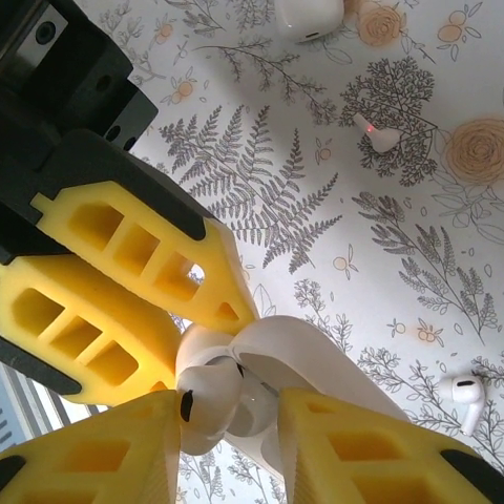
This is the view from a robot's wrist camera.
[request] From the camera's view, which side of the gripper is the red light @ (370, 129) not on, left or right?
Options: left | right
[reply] left
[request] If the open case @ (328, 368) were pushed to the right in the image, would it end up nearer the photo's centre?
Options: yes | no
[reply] no
